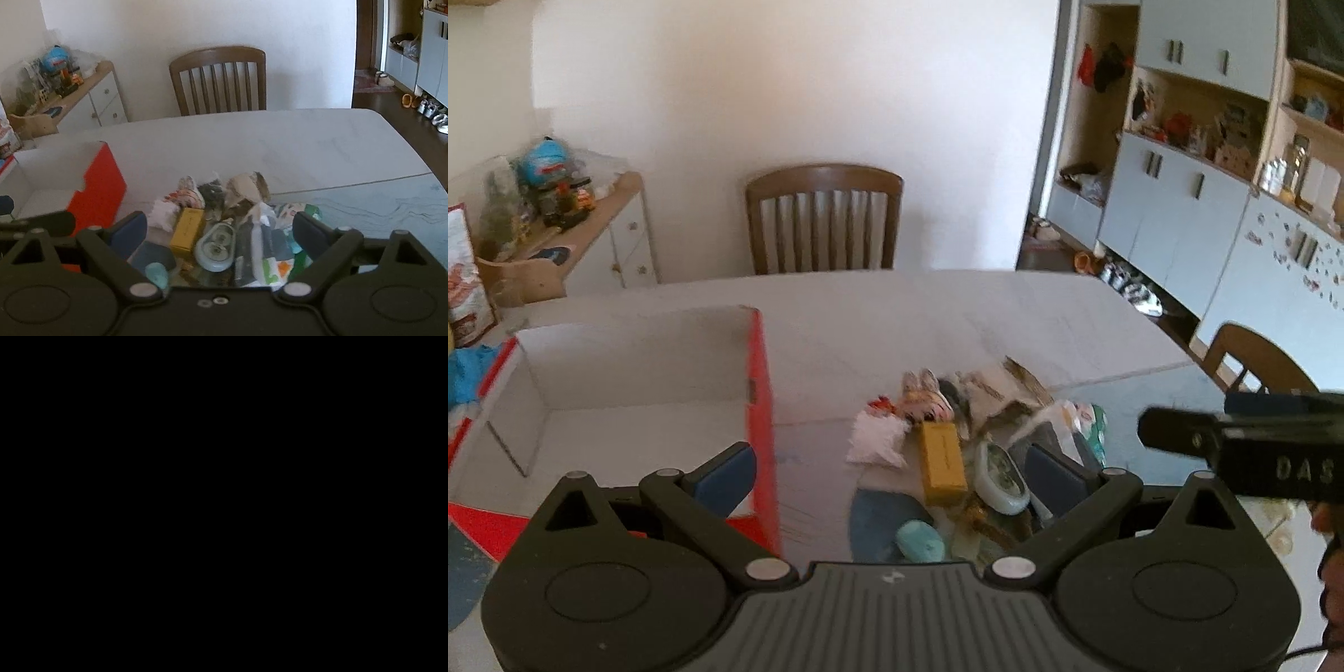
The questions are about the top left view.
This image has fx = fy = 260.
Operator: What's the minimum gripper opening that fits around the pale blue-grey tape dispenser at (216, 246)? A rough figure will do.
Robot: 2 inches.
Operator: From the camera, how far is the yellow box at (187, 229)? A rough figure will do.
Robot: 14 inches.
Operator: Of the teal eraser at (157, 274) and the white table at (297, 146), which lies nearer to the camera?
Robot: The teal eraser.
